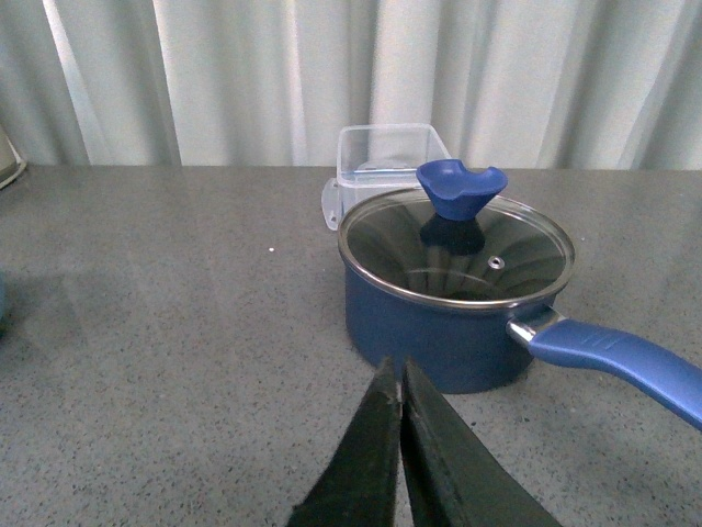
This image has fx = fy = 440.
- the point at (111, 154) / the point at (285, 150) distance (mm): 285
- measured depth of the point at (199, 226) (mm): 539
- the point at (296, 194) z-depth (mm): 620
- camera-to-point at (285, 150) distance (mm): 710
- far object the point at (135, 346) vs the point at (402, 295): point at (135, 346)
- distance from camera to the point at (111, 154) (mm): 706
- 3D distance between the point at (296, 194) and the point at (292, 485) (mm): 434
